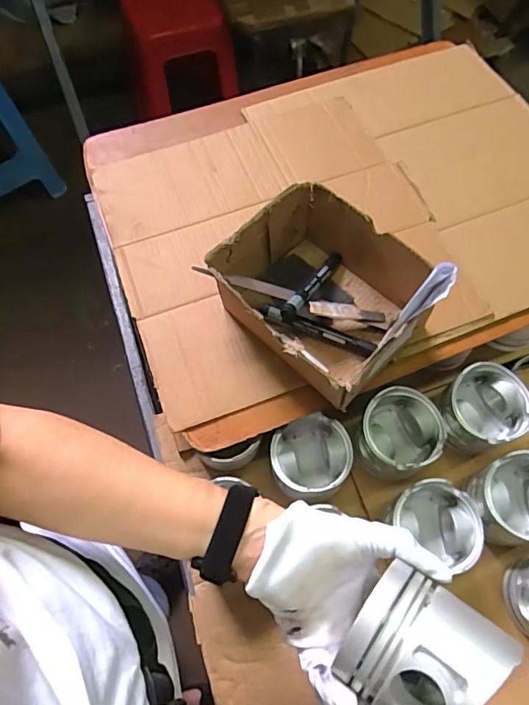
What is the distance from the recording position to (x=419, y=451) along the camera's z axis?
0.59 m

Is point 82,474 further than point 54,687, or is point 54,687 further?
point 82,474

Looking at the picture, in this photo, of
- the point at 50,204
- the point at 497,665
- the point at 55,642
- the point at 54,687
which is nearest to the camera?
the point at 54,687

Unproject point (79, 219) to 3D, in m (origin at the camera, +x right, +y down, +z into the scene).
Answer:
(-0.616, -0.442, 1.624)

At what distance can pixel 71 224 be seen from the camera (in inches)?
64.01

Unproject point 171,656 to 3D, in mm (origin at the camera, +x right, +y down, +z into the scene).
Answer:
(-76, 248, 396)

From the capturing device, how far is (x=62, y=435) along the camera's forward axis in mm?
347

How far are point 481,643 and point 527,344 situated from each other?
0.46 meters

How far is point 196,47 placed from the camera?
4.967ft

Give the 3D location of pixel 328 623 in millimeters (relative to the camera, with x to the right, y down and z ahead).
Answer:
(48, 205, 367)

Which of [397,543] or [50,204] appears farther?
[50,204]

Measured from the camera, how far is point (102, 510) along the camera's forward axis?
1.117ft

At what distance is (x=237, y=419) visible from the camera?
0.54 metres

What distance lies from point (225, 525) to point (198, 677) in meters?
0.93

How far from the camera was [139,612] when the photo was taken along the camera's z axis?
0.36 meters

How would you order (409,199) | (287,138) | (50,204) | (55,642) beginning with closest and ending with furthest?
(55,642) → (409,199) → (287,138) → (50,204)

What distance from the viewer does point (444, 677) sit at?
297 millimetres

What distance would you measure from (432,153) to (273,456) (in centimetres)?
49.9

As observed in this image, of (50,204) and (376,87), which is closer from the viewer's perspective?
(376,87)

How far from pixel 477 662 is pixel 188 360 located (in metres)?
0.39

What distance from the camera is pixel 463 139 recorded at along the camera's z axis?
2.395ft

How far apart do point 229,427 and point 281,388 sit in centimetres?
7.3

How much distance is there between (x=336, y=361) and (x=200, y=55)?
1411mm
